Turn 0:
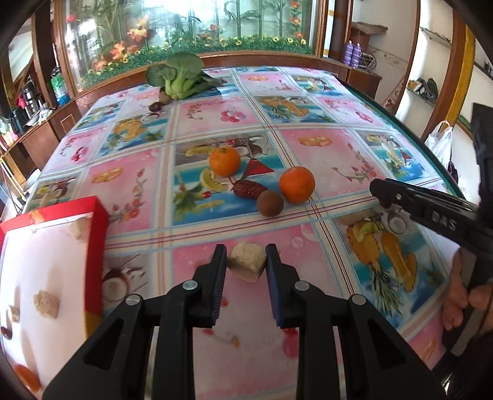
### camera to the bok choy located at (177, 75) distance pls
Approximately 293 millimetres.

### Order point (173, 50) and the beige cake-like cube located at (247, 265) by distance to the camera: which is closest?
Closer: the beige cake-like cube located at (247, 265)

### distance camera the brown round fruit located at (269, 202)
I'd estimate 150 millimetres.

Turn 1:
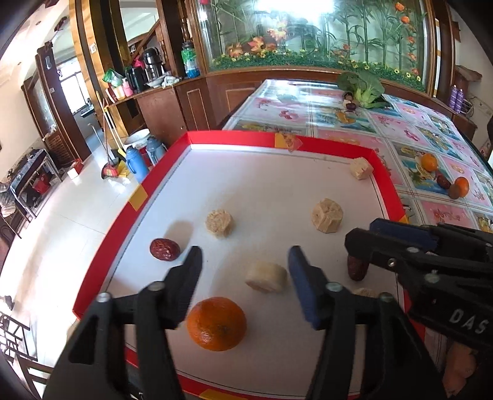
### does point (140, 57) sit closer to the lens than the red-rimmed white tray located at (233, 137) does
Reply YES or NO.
NO

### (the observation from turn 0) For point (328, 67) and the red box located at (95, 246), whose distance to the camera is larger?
It's point (328, 67).

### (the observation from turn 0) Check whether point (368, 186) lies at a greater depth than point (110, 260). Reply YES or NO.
YES

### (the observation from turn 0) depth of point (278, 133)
It's about 243 millimetres away.

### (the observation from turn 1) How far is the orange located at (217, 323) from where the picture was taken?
Somewhere near 84 millimetres.

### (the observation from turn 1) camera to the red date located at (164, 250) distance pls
134 millimetres or so.

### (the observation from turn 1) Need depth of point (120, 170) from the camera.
Its depth is about 1691 millimetres.

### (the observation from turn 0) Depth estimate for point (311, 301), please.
Depth: 68 millimetres.

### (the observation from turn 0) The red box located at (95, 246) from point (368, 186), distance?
The distance is about 286 millimetres.

